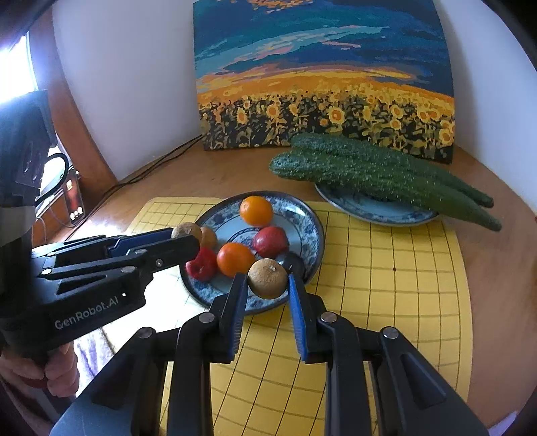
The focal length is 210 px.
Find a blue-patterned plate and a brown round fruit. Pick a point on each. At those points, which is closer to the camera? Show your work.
Blue-patterned plate: at (392, 214), depth ≈ 19.4 cm
Brown round fruit: at (267, 276), depth ≈ 11.5 cm
Compare the depths: 11.5 < 19.4
Closer to the camera: brown round fruit
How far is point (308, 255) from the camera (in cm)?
18.5
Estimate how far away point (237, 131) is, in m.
0.368
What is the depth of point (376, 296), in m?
0.151
